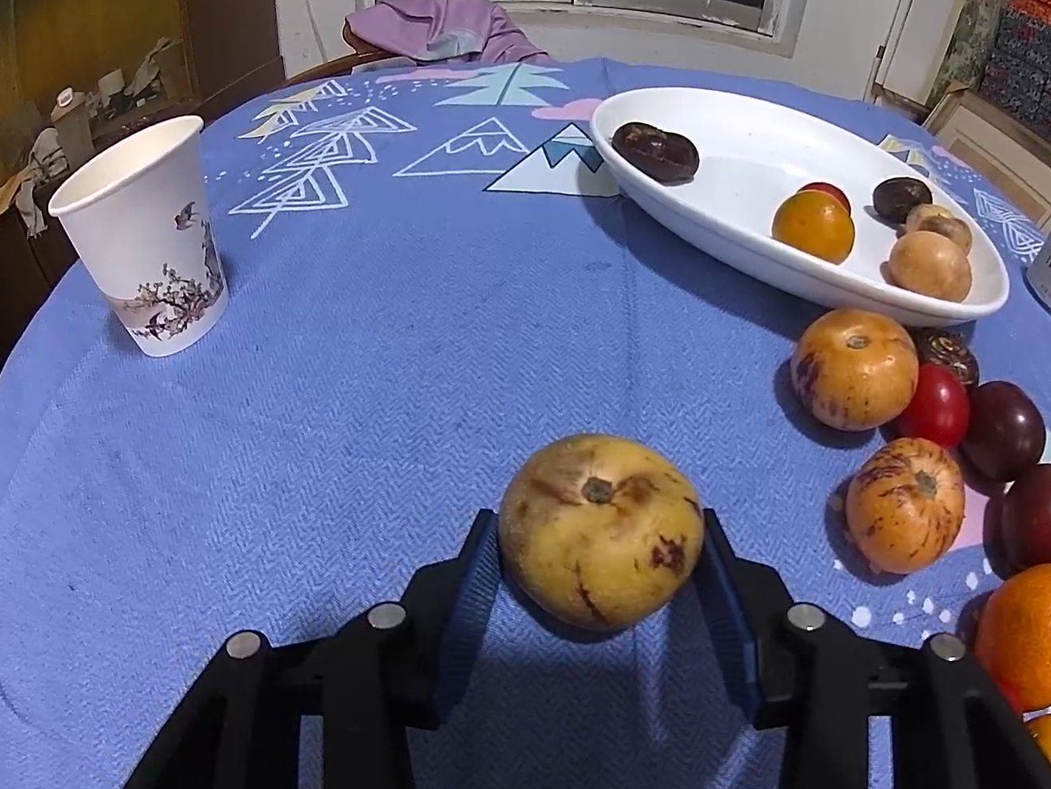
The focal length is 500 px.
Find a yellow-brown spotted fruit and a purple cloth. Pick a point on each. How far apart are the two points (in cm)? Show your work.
Yellow-brown spotted fruit: at (602, 530), depth ~ 9.2 cm
Purple cloth: at (442, 27), depth ~ 74.0 cm
Difference in the image plane ~ 82.0 cm
Depth difference = 74.0 - 9.2 = 64.8 cm
Straight-line distance = sqrt(difference in the image plane**2 + depth difference**2) = sqrt(82.0**2 + 64.8**2) = 104.5 cm
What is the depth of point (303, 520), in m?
0.120
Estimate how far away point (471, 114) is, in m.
0.310
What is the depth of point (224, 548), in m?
0.109
